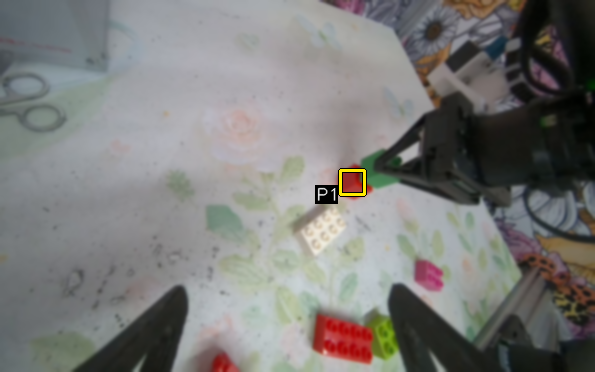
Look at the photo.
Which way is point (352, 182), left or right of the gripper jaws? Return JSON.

{"answer": "right"}

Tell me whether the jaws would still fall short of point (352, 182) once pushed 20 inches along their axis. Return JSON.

{"answer": false}

